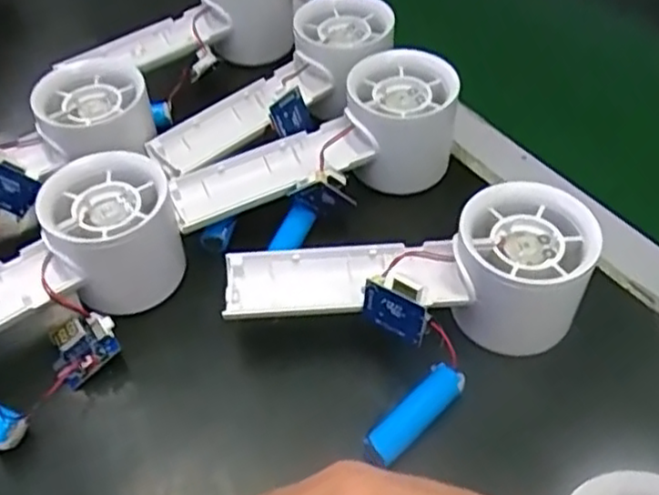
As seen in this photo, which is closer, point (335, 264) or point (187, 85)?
point (335, 264)

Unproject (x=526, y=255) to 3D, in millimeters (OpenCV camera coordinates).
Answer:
(83, 3, 298)

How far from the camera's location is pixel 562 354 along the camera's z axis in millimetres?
331

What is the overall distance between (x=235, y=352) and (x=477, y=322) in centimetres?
11.4

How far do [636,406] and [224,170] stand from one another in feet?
0.758

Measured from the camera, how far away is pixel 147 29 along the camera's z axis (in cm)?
45.6

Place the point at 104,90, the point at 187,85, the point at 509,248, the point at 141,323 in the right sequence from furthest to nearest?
1. the point at 187,85
2. the point at 104,90
3. the point at 141,323
4. the point at 509,248

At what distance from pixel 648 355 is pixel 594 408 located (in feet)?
0.114

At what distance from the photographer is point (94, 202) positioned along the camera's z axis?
328 mm

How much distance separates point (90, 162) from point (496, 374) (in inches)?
8.50

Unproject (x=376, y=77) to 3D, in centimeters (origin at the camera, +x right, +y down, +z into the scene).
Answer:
(2.5, -9.1, 37.7)

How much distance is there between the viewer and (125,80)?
1.245 ft

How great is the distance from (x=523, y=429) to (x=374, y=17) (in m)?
0.250

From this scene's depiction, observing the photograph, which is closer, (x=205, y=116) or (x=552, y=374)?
(x=552, y=374)

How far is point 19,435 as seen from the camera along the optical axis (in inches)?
11.36

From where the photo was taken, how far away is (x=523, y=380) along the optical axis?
330 millimetres

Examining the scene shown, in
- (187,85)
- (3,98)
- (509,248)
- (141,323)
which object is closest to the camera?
(509,248)

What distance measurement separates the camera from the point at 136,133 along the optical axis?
0.383m

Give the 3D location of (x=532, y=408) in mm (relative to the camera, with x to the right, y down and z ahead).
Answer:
(94, 75, 329)

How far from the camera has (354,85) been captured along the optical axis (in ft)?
1.218

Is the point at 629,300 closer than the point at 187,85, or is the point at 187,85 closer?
the point at 629,300

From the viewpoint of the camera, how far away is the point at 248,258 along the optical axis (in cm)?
32.0

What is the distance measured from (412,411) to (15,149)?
0.245 m
